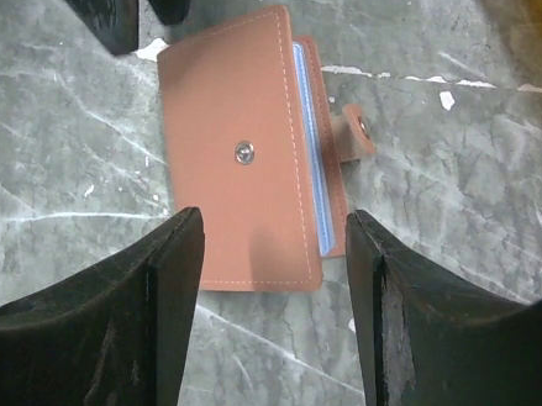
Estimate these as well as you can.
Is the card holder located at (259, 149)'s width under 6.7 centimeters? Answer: Nope
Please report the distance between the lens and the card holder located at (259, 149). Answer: 18.3 centimeters
